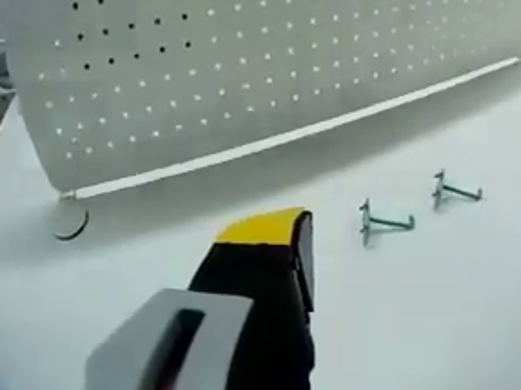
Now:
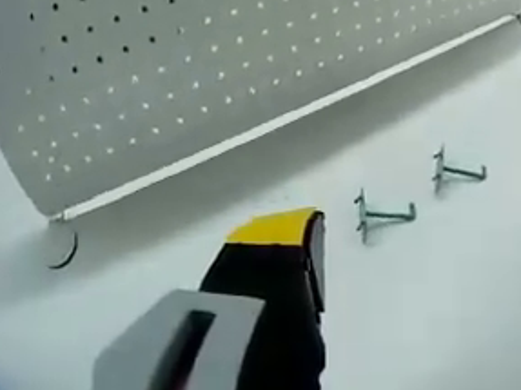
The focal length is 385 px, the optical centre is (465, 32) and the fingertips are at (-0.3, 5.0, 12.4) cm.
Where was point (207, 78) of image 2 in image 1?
[231, 87]
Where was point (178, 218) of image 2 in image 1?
[193, 207]
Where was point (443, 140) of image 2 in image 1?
[444, 163]
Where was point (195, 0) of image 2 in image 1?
[220, 15]
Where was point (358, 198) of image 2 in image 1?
[363, 206]
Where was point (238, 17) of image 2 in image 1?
[264, 34]
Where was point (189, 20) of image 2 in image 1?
[213, 32]
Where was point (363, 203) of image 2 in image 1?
[368, 210]
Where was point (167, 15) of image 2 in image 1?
[193, 25]
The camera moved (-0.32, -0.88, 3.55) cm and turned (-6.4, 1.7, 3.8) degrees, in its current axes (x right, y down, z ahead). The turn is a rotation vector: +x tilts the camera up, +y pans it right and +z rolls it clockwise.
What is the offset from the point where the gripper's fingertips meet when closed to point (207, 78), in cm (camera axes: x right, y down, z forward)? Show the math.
Same point in image 1: (231, 87)
Lens distortion: too large to triangulate
Depth ≈ 27.6 cm
Right of the camera ≈ -22.2 cm
Down from the camera ≈ 4.0 cm
Offset = (right, down, depth) - fingertips = (-22.2, 4.0, 27.6) - (-0.3, 5.0, 12.4) = (-21.9, -1.0, 15.2) cm
Between the fingers? no
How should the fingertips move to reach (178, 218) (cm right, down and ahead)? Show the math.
Same point in image 1: (193, 207)
Lens distortion: significant, but it mostly cancels in the depth
Corrected for the turn = (193, 207) rotated by (6.4, -1.7, -3.8) degrees = (199, 178)
Parallax in y = 178 - 218 = -40 px
Pixels from centre = 178 - 32 = 146 px
Depth = (focal length · move down - pixels from centre · move ahead) / parallax = (385 · (-0.88) - 146 · 3.55) / (-40) = (-338.8 - 518.3) / (-40) = -857.1 / (-40) = 21.4 cm
Right of the camera ≈ -22.7 cm
Down from the camera ≈ 14.8 cm
Offset = (right, down, depth) - fingertips = (-22.7, 14.8, 21.4) - (-0.3, 5.0, 12.4) = (-22.4, 9.8, 9.0) cm
Between the fingers? no
